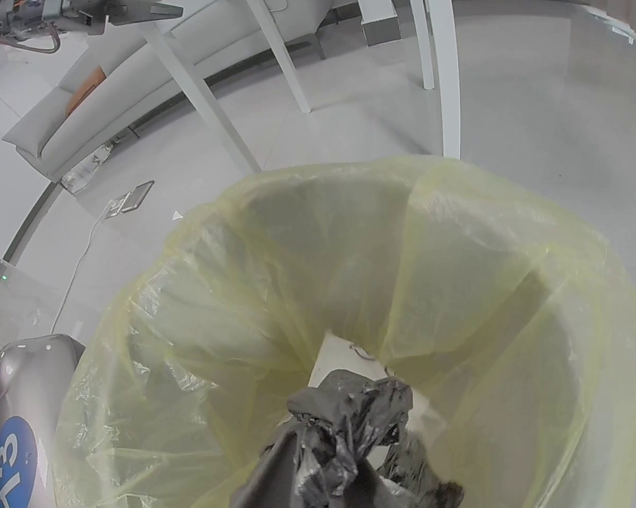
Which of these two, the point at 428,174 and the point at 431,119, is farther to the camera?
the point at 431,119

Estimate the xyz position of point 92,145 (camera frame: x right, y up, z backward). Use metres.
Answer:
(-1.454, 0.753, -1.396)

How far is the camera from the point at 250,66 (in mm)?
1355

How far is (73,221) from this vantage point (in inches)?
46.76

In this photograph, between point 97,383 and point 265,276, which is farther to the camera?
point 265,276

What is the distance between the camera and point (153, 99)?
115.9 centimetres

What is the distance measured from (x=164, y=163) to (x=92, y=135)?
947mm

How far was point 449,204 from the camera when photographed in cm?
10.3

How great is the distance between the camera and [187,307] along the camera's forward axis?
158 millimetres

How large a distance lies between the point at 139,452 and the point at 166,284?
3.81 inches

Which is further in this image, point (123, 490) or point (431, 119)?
point (431, 119)

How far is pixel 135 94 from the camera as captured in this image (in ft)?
3.662

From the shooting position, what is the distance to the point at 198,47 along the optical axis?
0.934 m

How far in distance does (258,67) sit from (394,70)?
0.916 meters

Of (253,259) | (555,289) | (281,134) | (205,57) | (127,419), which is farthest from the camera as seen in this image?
(205,57)

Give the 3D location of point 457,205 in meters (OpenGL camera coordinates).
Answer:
(0.055, 0.020, -0.101)

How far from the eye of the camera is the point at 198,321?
0.534 feet

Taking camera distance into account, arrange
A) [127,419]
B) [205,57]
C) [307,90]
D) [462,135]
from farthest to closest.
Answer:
[205,57] > [307,90] > [462,135] > [127,419]

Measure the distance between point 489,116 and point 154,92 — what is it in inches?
55.79

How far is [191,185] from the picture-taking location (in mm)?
749

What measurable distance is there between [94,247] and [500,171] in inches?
47.99

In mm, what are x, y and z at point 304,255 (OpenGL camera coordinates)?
(-8, -1, -167)

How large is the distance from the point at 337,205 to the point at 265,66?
151.4 cm
